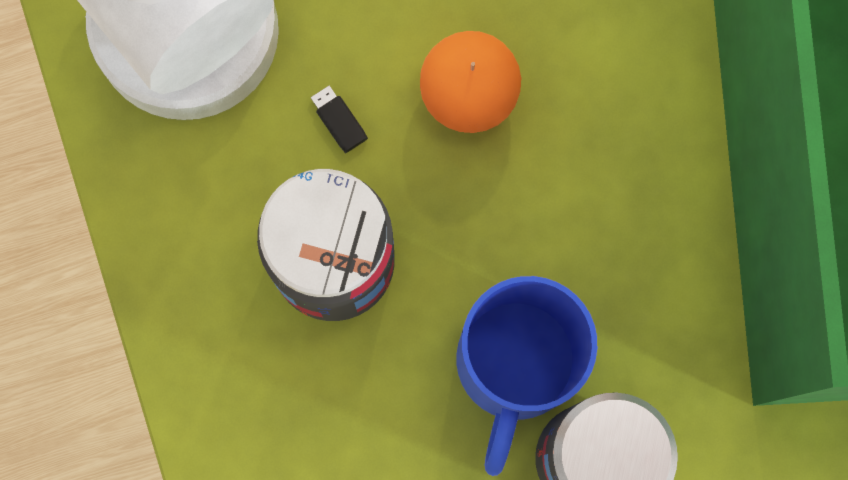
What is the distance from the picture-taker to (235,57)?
87.7 centimetres

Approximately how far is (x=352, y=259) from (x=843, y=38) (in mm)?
365

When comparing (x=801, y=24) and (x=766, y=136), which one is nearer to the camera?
(x=801, y=24)

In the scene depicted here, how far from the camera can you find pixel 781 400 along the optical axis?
0.825 metres

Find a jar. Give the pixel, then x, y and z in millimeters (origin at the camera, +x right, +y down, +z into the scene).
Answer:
(327, 244), at (-53, 2, 781)

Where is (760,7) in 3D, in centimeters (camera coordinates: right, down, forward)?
(19.1, -13.2, 80.7)

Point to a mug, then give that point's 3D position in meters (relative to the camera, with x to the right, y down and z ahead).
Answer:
[524, 354], at (0.062, 0.071, 0.878)

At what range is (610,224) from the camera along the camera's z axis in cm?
89.6

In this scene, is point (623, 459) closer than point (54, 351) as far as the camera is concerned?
Yes

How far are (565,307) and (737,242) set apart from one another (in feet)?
0.462

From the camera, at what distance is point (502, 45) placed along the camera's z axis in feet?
2.850

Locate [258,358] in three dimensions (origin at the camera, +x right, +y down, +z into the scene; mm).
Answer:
(-102, 73, 880)

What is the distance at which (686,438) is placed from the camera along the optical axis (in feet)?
2.867

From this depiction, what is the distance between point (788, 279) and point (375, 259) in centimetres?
22.7

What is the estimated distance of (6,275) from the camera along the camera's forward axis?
1.529 metres

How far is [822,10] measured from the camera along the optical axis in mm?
918

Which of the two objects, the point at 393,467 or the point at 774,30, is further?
the point at 393,467

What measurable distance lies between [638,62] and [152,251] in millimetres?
332

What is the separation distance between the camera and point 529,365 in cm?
87.7
